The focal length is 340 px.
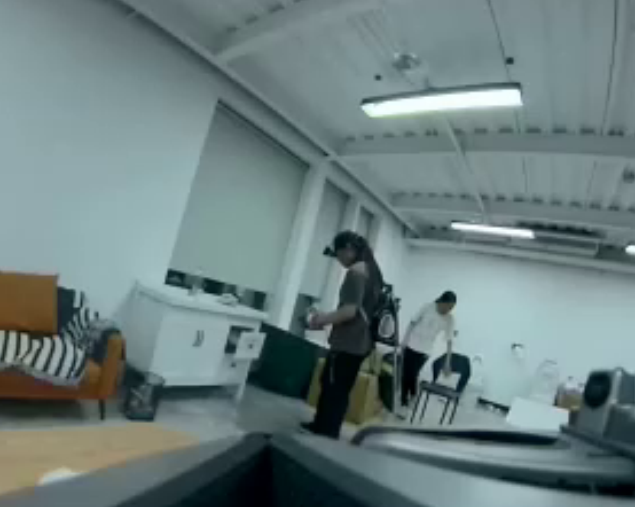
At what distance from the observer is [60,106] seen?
69.33 inches

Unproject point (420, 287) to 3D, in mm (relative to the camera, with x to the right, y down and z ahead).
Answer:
(1716, 562, 5689)

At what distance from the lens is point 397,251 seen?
5.592m

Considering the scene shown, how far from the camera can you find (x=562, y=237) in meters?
4.637

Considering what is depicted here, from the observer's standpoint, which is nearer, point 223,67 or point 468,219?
point 223,67

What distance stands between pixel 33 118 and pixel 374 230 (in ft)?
14.716

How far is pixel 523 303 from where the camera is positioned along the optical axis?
16.500 feet

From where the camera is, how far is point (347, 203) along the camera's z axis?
4.893 m

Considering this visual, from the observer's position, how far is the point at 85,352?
1.622 m

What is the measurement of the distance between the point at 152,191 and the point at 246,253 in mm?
1291

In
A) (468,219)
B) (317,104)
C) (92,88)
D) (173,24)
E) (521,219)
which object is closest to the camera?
(92,88)

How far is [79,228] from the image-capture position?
6.474 feet

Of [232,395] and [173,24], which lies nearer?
[173,24]

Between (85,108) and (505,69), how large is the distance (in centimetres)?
294.9

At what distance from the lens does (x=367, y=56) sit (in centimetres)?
250.7

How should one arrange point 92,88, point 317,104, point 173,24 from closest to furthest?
point 92,88 < point 173,24 < point 317,104

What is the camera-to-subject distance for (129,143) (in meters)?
2.201

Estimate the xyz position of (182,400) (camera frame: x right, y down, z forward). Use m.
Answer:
(-0.990, 1.102, 2.317)

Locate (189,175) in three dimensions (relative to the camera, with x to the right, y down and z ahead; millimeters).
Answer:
(-1042, -652, 2674)

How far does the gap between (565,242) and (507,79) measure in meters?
3.480

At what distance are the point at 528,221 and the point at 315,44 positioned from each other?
157.59 inches

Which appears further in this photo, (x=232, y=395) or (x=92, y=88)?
(x=232, y=395)

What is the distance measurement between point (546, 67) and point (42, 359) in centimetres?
358.8
